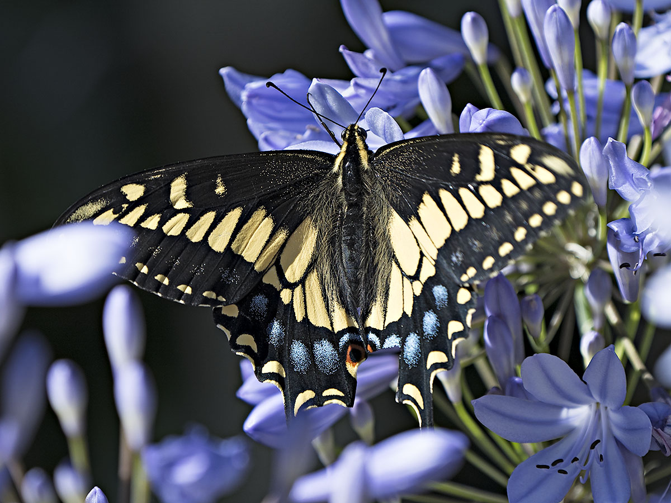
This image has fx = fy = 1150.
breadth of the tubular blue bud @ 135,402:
0.5 cm.
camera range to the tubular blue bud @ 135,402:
15.4 cm.
